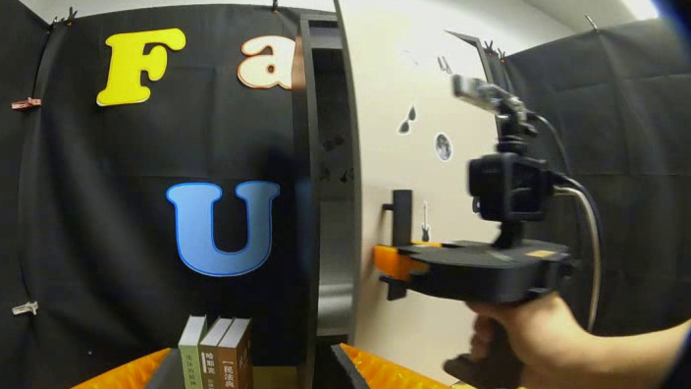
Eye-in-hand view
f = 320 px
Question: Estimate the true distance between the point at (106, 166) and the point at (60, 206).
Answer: 20.0 cm

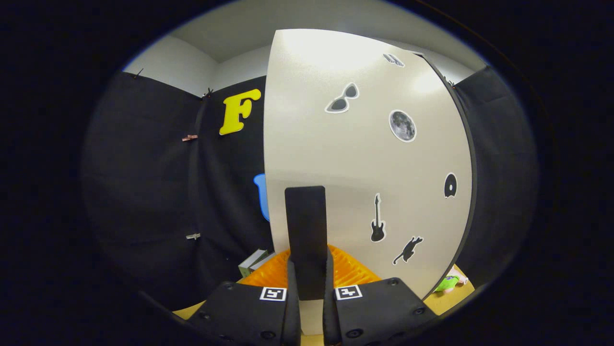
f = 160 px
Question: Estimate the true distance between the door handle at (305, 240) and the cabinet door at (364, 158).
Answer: 10.4 cm

